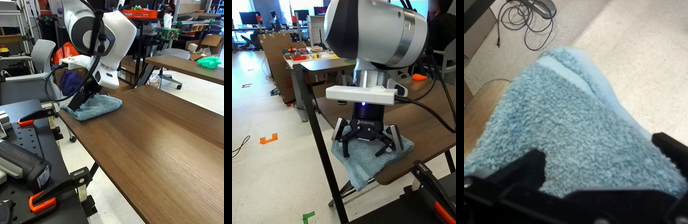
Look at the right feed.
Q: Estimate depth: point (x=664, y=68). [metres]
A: 0.871
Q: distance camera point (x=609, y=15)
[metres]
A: 0.899
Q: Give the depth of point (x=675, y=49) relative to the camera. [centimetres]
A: 88.2
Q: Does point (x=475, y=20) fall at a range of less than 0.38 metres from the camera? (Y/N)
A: Y
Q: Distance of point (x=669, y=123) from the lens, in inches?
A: 33.2
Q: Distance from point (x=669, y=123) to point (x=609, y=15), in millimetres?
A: 463
